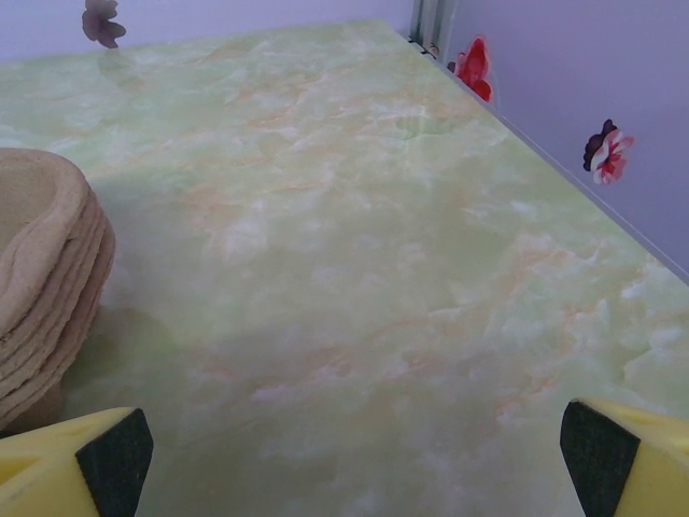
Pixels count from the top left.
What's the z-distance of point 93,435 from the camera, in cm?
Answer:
7.6
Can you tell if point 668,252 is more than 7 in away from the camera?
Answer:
yes
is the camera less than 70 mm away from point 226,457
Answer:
no
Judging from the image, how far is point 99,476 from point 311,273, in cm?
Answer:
13.6
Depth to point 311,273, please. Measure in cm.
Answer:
20.6
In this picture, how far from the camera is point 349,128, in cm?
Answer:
29.4
